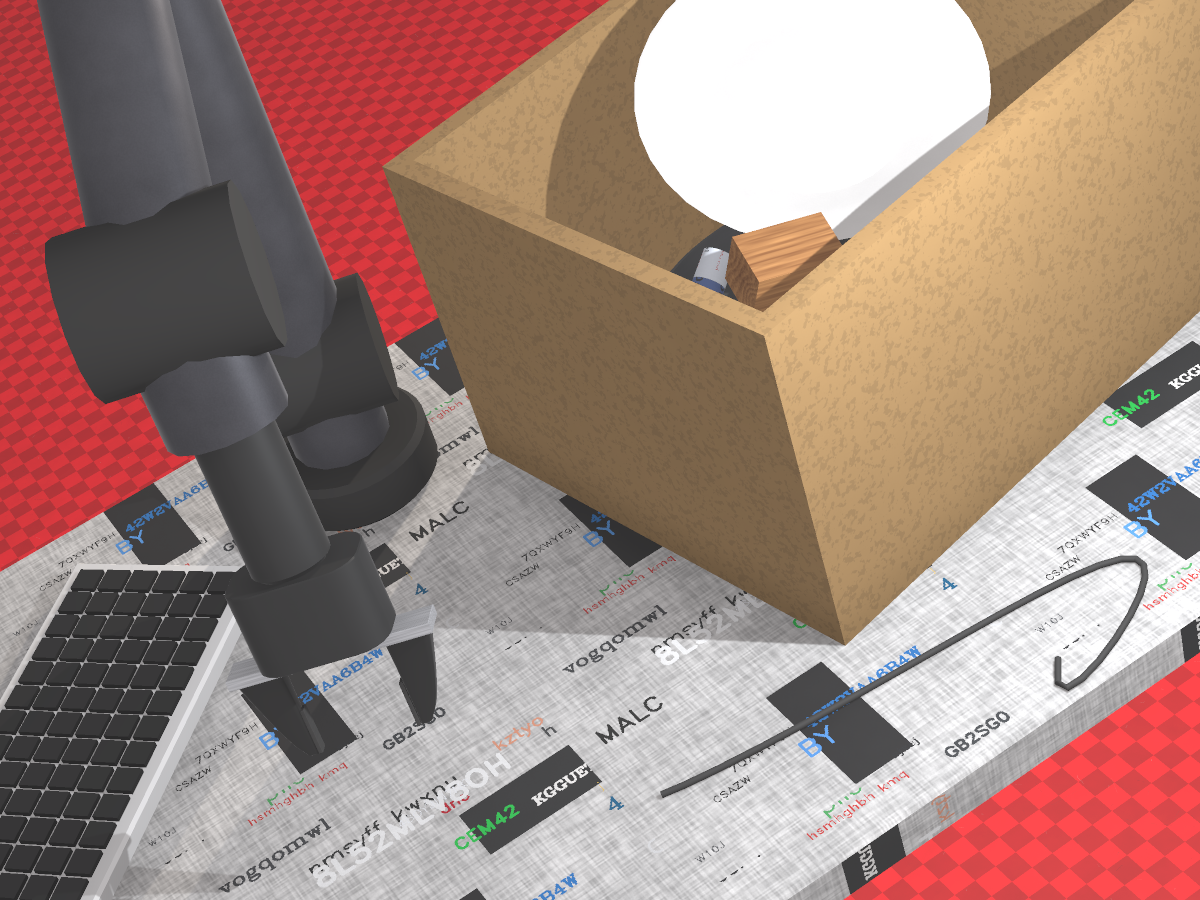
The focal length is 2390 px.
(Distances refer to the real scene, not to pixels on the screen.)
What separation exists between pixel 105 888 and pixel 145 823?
50 millimetres

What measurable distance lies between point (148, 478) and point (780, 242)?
1.948 metres

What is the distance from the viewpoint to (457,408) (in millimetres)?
1524

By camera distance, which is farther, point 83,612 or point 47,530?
point 47,530

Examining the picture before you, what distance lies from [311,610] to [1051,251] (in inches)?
17.66

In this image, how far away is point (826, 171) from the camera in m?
1.334

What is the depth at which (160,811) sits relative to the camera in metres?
1.322

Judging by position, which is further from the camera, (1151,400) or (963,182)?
(1151,400)

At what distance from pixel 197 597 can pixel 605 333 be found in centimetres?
32.5

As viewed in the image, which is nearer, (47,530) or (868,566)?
(868,566)

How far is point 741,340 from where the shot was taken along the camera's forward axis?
116.6cm

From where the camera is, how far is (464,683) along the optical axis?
4.390 feet

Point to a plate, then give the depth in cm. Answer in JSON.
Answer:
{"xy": [807, 104], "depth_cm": 135.4}

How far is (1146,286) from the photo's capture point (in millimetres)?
1367

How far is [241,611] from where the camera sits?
1.146m

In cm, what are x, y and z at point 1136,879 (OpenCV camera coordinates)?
(50.4, 40.3, 224.1)

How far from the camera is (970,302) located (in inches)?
49.37

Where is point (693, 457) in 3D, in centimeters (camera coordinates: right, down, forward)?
(5.0, 0.4, 128.2)
